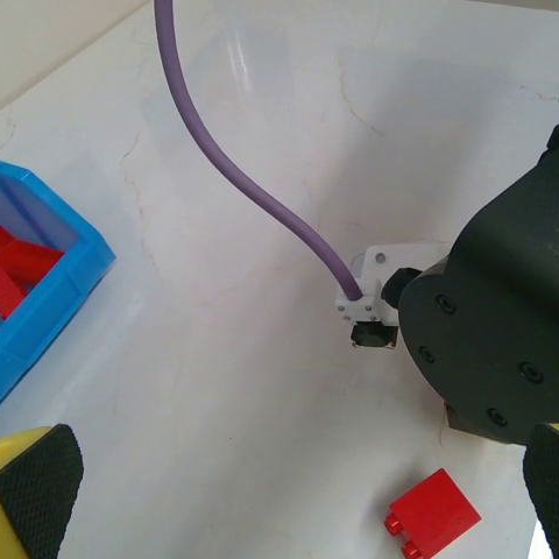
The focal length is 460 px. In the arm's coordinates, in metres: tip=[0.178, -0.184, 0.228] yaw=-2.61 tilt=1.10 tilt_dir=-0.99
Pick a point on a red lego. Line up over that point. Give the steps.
Red lego: at (433, 512)
Spot straight below the gripper: below the picture
Gap right in the picture ≈ 0.053 m
Gap up in the picture ≈ 0.020 m
Picture right, in the arm's axes = (cos(yaw), sin(yaw)) = (cos(-2.61), sin(-2.61)) = (-0.862, -0.507)
Picture up, in the arm's axes = (-sin(yaw), cos(yaw)) = (0.507, -0.862)
Move = gap right × picture right + gap up × picture up = 0.053 × (-0.862, -0.507) + 0.020 × (0.507, -0.862) = (-0.036, -0.044) m
Goal = tip + move = (0.178, -0.184) + (-0.036, -0.044) = (0.142, -0.228) m
Length of the move = √((-0.036)² + (-0.044)²) = 0.057 m
Lined up before moving (within 0.02 m)? 0.057 ≥ 0.02, so no
